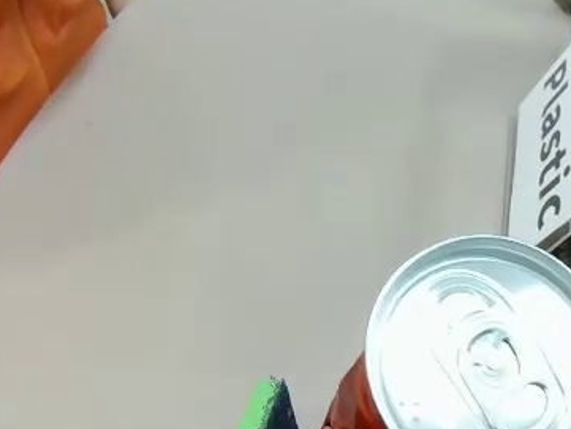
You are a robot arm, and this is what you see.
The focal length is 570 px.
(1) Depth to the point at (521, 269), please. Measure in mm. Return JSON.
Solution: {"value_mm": 112}
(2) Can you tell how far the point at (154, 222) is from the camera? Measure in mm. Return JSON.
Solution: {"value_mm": 284}
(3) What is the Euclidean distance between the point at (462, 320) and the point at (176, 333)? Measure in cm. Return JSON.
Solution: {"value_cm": 16.4}
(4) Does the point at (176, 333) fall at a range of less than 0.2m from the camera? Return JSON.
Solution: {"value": false}
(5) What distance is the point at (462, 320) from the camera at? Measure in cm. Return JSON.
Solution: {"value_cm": 10.7}
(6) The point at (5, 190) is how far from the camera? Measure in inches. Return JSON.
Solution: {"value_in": 12.2}
